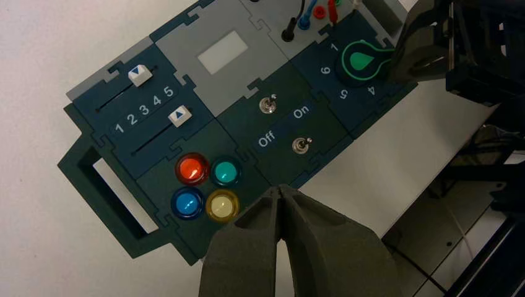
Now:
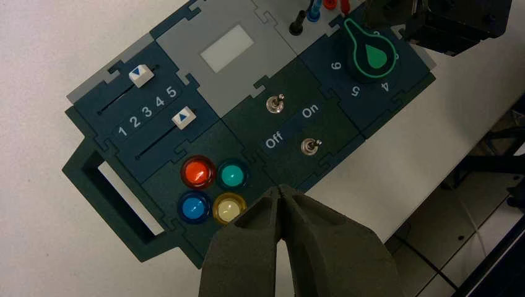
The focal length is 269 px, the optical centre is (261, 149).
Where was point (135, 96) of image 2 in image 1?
[133, 94]
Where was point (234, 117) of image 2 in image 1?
[228, 117]
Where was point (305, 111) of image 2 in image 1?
[296, 111]
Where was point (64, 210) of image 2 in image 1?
[55, 210]
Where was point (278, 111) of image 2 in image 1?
[270, 111]
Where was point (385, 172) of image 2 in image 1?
[374, 175]
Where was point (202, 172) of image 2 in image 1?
[197, 169]
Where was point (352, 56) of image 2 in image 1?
[340, 61]
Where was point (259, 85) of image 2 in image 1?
[253, 86]
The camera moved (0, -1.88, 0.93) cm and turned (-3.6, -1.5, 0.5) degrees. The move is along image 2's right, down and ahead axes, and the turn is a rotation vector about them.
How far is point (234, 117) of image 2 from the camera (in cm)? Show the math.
In image 1: (228, 117)
Lens distortion: small
Without the rotation = (228, 117) rotated by (3.6, 1.5, -0.5) degrees = (234, 100)
Shift in y = 100 − 117 = -17 px
Pixels from centre = 100 − 149 = -49 px
Depth = (focal length × move down − pixels from centre × move ahead) ÷ shift = (269 × (-1.88) − (-49) × 0.93) ÷ (-17) = (-505.72 − (-45.57)) ÷ (-17) = -460.15 ÷ (-17) = 27.1 cm
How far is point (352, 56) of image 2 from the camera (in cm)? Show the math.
In image 1: (340, 61)
Lens distortion: small
Without the rotation = (340, 61) rotated by (3.6, 1.5, -0.5) degrees = (349, 40)
Shift in y = 40 − 56 = -16 px
Pixels from centre = 40 − 149 = -109 px
Depth = (focal length × move down − pixels from centre × move ahead) ÷ shift = (269 × (-1.88) − (-109) × 0.93) ÷ (-16) = (-505.72 − (-101.37)) ÷ (-16) = -404.35 ÷ (-16) = 25.3 cm
